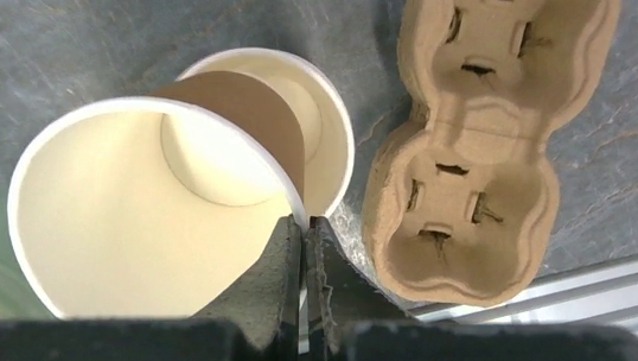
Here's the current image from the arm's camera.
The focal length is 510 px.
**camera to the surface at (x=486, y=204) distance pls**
About 33.2 centimetres

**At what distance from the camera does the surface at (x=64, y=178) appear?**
About 15.4 centimetres

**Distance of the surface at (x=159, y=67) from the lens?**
About 33.6 centimetres

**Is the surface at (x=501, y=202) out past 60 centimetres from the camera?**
No

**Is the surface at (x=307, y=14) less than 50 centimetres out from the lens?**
Yes

